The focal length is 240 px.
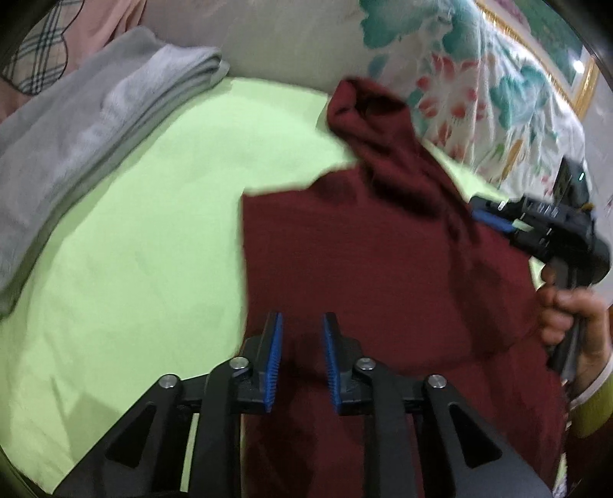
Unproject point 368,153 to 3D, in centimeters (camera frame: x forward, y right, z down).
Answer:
(25.1, 8.0, -12.0)

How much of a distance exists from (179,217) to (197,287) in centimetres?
6.7

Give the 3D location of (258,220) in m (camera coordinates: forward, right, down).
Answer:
(0.186, -0.033, -0.028)

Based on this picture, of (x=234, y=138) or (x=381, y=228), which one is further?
(x=234, y=138)

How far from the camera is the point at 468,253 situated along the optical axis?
237 millimetres

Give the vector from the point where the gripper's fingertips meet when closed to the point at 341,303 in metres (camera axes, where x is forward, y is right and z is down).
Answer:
(0.031, 0.028, -0.002)

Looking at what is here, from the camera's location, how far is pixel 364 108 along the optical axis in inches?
12.02

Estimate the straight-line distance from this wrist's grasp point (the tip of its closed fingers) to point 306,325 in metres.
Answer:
0.02

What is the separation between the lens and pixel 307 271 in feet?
0.55

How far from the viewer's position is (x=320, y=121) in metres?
0.30

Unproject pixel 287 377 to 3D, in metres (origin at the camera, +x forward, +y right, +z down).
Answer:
(0.128, -0.007, 0.072)

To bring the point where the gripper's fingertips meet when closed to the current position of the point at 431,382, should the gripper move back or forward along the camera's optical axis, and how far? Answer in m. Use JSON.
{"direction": "back", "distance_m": 0.066}

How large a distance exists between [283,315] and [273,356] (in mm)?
61

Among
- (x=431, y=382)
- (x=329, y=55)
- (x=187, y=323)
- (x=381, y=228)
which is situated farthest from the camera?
(x=329, y=55)

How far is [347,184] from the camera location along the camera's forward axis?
0.705 feet

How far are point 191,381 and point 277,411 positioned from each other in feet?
0.23

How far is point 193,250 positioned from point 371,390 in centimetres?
15.4

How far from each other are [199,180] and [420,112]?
386 mm

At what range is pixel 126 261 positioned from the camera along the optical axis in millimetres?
147

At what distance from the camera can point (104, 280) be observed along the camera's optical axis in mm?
132

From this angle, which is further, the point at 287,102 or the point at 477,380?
the point at 287,102

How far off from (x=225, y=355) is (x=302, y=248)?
0.308 feet

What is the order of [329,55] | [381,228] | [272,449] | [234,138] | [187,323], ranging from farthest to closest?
[329,55]
[234,138]
[381,228]
[187,323]
[272,449]

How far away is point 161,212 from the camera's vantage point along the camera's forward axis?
17.8cm

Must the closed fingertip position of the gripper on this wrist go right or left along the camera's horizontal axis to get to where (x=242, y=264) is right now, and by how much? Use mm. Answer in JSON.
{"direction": "left", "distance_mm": 42}

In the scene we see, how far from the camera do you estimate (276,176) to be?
0.23 m

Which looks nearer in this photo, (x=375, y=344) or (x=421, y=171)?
(x=375, y=344)
